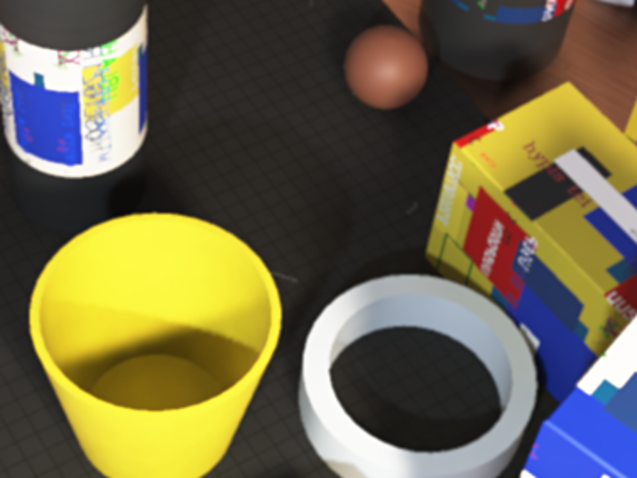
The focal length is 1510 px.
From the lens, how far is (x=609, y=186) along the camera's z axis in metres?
0.61

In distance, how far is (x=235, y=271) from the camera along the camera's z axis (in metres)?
0.58

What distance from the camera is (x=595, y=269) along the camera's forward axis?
0.58 metres

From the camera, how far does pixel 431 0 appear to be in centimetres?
74.1

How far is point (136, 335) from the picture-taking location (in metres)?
0.62
